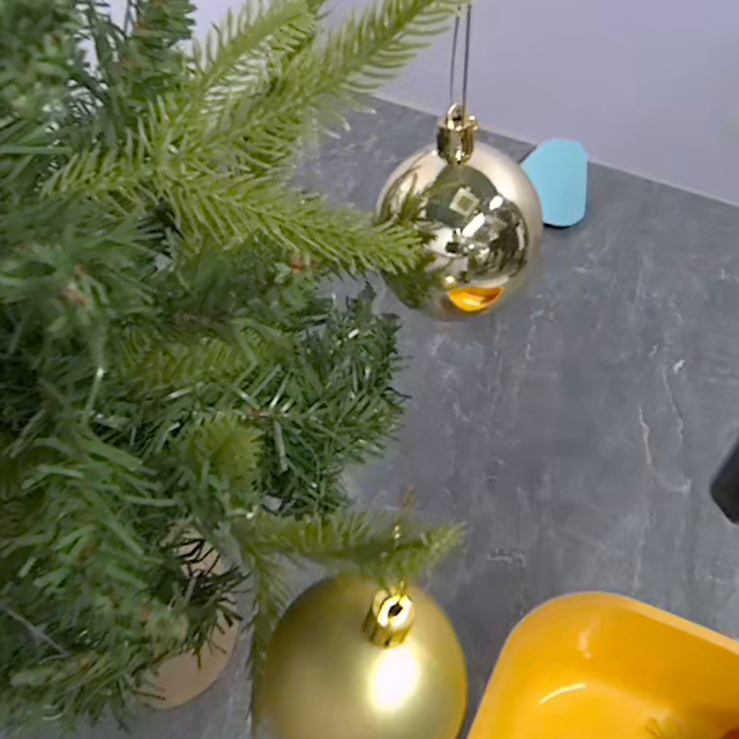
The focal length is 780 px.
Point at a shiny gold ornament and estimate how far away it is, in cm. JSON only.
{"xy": [461, 192], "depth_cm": 25.3}
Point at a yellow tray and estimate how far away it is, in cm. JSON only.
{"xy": [616, 687], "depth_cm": 39.1}
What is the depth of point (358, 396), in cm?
27.1
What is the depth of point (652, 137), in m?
0.677
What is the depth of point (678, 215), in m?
0.632
